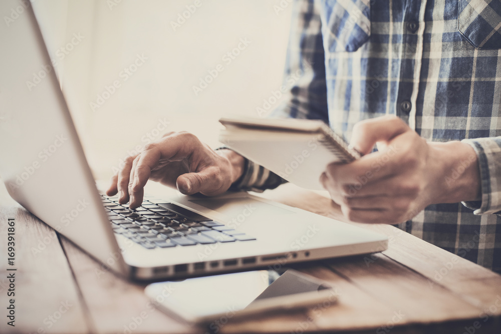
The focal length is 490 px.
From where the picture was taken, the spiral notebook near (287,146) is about 41 centimetres away.
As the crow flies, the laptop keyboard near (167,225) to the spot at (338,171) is 17 centimetres.
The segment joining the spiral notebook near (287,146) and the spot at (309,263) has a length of 11 centimetres.
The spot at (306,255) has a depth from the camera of 42 centimetres.
